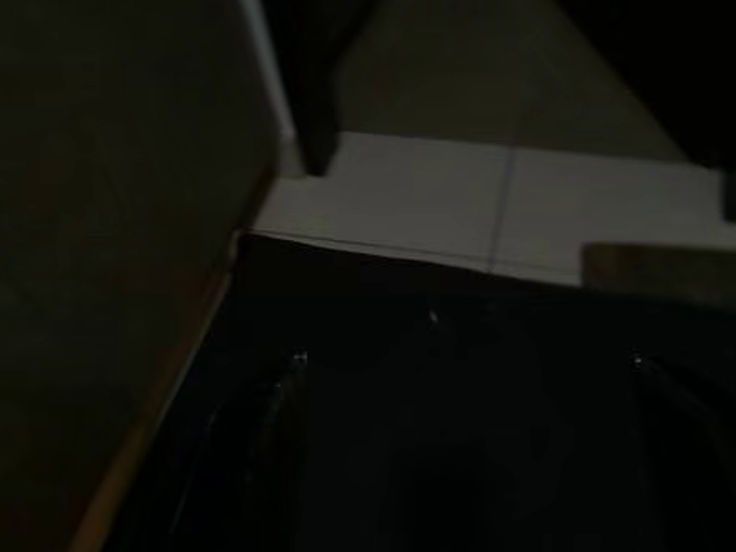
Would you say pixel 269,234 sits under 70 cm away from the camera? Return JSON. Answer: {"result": false}
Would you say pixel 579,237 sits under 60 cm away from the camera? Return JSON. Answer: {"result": false}
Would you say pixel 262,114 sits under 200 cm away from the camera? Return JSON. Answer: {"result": true}
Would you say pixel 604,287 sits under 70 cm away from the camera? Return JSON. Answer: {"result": false}
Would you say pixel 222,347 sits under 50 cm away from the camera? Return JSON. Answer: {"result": false}
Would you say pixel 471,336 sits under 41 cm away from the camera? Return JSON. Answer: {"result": false}
